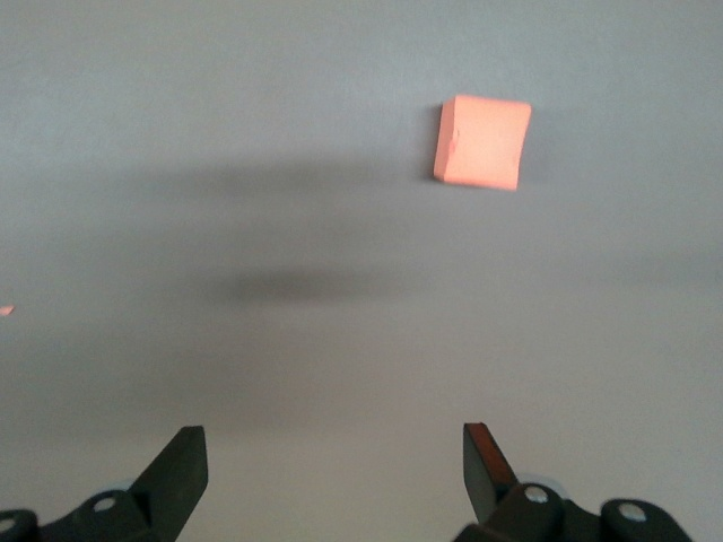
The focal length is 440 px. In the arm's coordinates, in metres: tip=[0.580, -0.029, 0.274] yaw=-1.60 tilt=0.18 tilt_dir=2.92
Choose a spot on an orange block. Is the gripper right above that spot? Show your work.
Orange block: pixel (482, 130)
Spot straight below the gripper: (359, 253)
Gap right in the picture ~ 0.102 m
Gap up in the picture ~ 0.112 m
Picture right, in the arm's axes = (cos(yaw), sin(yaw)) = (cos(-1.60), sin(-1.60)) = (-0.029, -1.000)
Picture up, in the arm's axes = (-sin(yaw), cos(yaw)) = (1.000, -0.029)
Move = gap right * picture right + gap up * picture up = 0.102 * (-0.029, -1.000) + 0.112 * (1.000, -0.029) = (0.109, -0.105) m
Target = tip + move = (0.580, -0.029) + (0.109, -0.105) = (0.689, -0.134) m
Distance to move = sqrt(0.109**2 + (-0.105)**2) = 0.151 m
Lined up (within 0.02 m)? 0.151 >= 0.02, so no
